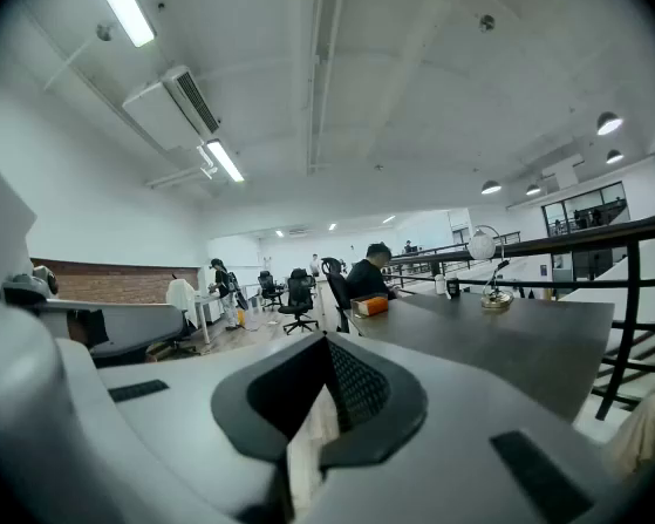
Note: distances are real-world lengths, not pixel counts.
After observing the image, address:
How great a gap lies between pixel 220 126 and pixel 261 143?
0.829 m

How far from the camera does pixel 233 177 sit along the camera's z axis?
108.67 inches

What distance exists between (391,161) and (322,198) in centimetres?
215.6

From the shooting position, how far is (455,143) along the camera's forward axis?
3249mm

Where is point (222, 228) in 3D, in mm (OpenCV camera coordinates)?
(-2584, -799, 3922)

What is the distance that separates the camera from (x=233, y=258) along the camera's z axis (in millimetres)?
4900

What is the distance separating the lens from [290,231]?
17.202 ft

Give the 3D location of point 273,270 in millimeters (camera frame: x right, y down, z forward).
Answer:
(-1634, 259, 5267)

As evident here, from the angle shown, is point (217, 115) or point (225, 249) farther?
point (225, 249)

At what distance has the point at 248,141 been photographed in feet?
8.605

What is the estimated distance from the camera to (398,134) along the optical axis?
306.9 centimetres

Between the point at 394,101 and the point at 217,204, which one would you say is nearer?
the point at 394,101

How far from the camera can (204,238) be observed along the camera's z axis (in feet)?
13.002

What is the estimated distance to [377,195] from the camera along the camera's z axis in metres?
4.166

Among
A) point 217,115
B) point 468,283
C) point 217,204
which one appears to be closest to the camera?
point 468,283

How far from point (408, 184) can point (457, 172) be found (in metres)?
1.786

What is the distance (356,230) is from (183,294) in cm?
450.2

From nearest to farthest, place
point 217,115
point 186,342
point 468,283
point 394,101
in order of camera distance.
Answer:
point 468,283 < point 217,115 < point 394,101 < point 186,342

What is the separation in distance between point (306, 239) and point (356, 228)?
1566 mm

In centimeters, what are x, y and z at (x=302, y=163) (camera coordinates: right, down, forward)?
(-56.1, -220.8, 361.8)

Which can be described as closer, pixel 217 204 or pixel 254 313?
pixel 217 204

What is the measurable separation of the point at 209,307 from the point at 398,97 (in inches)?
230.60

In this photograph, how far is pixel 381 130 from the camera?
2948mm
